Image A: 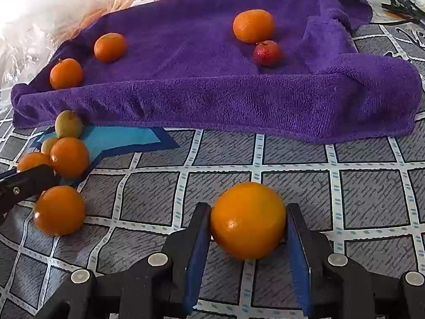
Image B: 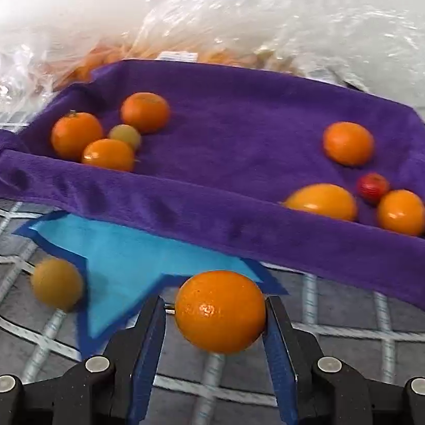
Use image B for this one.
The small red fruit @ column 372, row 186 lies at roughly 7.8 inches from the camera.
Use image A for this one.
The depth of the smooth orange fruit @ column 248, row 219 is 3.9 inches.
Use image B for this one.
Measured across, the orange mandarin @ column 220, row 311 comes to 1.3 inches.
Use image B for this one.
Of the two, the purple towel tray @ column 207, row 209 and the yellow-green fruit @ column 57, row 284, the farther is the purple towel tray.
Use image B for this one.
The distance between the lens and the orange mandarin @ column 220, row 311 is 4.0 inches.
